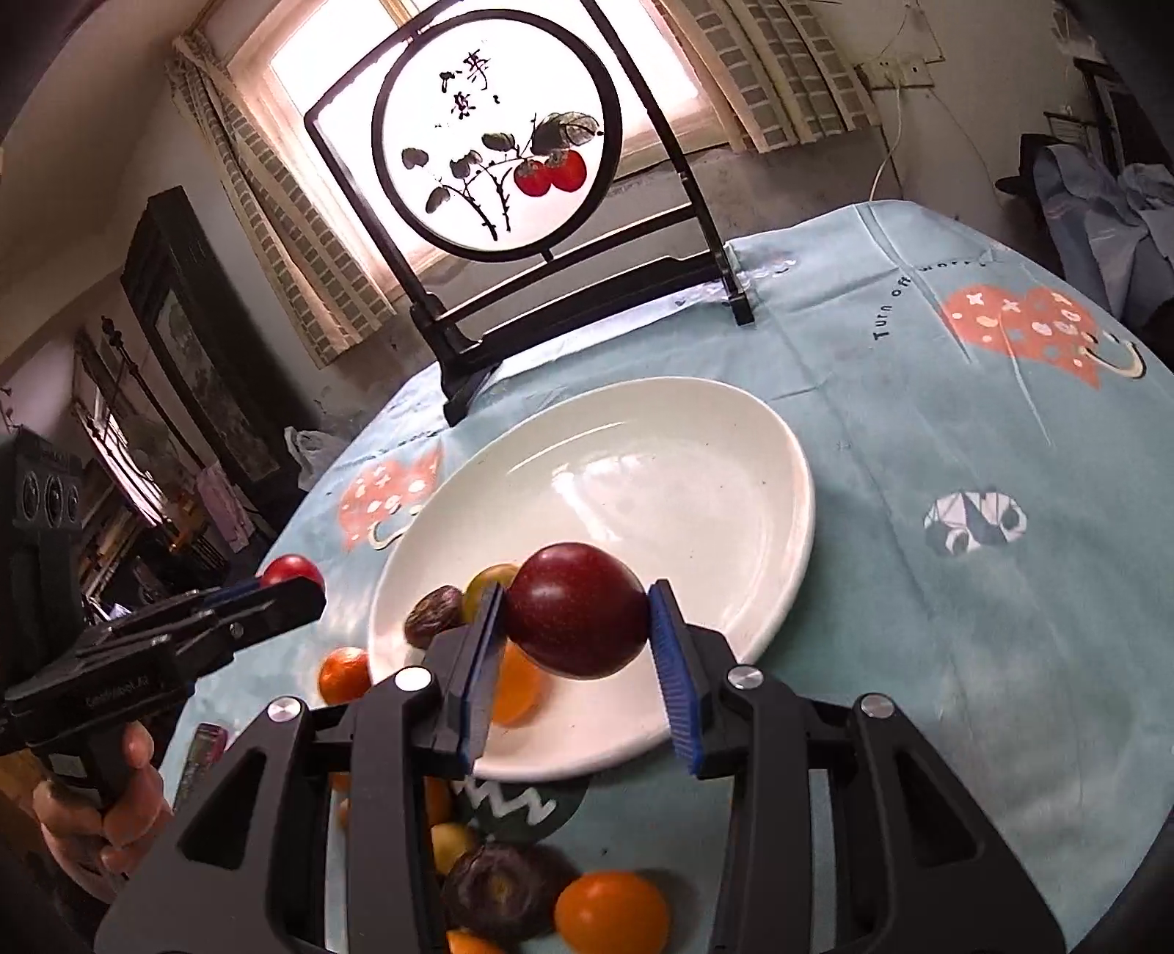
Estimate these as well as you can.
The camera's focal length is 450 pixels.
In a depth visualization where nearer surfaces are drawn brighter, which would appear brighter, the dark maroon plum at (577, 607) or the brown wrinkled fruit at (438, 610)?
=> the dark maroon plum
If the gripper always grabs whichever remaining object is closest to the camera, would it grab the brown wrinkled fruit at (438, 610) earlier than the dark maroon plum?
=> no
